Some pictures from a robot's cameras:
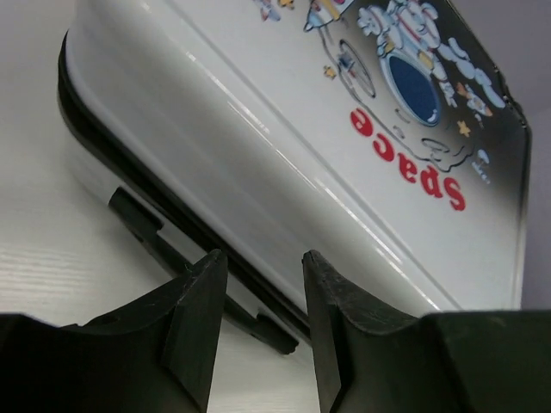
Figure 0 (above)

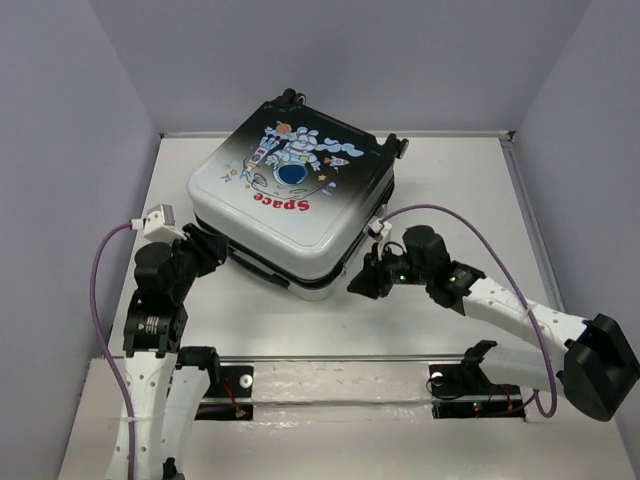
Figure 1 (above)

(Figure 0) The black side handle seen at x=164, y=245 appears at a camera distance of 28.0 cm.
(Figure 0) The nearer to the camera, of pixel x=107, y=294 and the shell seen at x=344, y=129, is the shell seen at x=344, y=129.
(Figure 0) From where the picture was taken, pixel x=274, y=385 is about 38.1 cm away.
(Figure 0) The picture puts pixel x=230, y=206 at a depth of 21.4 cm.
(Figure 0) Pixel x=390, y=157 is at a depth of 23.1 cm.
